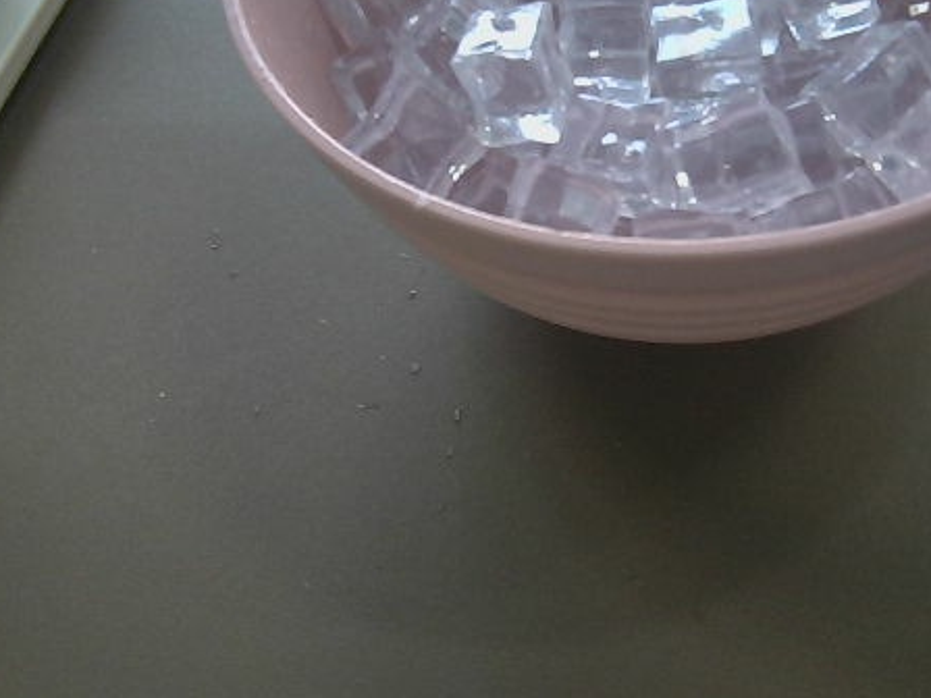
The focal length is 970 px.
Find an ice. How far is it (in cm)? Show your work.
Location: (601, 11)
Edges: (560, 41), (649, 41)
Apparent size = 649 - 560 = 89 px
Actual size ≈ 2.3 cm
Depth = focal length × actual size / apparent size = 970 × 2.3 / 89 = 25.1 cm
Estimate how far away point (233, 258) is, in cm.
29.6
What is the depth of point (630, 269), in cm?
16.3
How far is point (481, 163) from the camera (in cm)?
22.4
